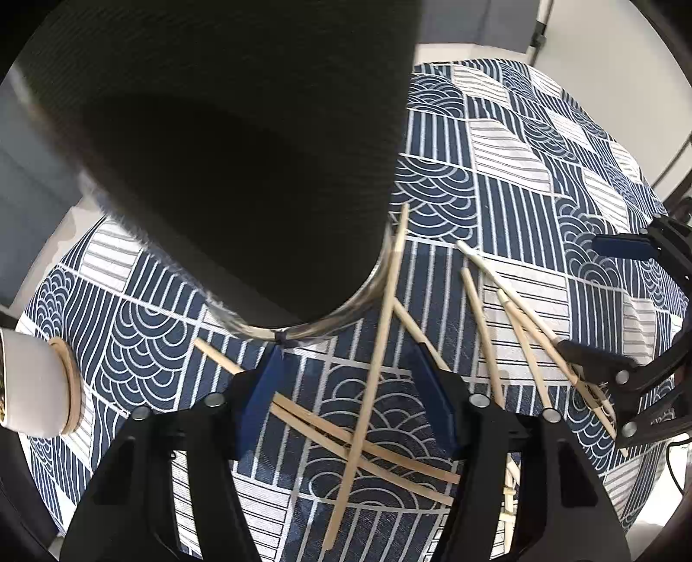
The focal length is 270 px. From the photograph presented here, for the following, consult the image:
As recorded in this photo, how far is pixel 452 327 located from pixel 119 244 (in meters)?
0.242

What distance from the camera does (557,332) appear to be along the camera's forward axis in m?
0.126

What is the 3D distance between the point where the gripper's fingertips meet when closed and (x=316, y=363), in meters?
0.015

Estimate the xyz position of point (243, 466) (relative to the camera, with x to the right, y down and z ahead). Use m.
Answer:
(-0.051, 0.094, 0.104)

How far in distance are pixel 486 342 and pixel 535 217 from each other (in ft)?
0.363

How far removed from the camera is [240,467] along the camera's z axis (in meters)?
0.104

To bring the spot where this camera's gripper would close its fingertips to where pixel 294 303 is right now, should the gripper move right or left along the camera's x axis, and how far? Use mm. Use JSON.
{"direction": "left", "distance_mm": 18}

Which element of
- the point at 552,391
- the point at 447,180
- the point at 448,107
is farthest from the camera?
the point at 448,107

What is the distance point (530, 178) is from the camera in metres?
0.174

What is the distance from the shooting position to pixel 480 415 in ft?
0.215

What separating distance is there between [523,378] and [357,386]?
0.095m

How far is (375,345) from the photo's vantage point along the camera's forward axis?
127mm

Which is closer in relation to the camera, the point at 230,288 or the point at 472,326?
the point at 230,288

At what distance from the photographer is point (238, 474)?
0.102 metres

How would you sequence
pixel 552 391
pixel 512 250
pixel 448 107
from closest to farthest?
pixel 552 391
pixel 512 250
pixel 448 107

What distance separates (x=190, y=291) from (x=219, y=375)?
0.178 ft

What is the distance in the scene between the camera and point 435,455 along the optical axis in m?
0.106

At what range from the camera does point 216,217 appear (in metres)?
0.047

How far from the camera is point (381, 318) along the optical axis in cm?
13.2

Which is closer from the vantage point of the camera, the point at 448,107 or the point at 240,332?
the point at 240,332

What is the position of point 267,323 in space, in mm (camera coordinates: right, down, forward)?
(-34, 18, 112)

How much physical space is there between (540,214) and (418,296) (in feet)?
0.423

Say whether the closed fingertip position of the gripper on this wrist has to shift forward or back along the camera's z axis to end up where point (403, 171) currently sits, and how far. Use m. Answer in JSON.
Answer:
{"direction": "forward", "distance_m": 0.041}

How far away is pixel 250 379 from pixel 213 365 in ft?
0.177

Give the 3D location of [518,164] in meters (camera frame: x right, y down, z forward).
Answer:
(0.150, -0.101, 0.178)

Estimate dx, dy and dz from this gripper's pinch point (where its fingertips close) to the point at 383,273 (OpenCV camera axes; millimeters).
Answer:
(20, -39, 6)
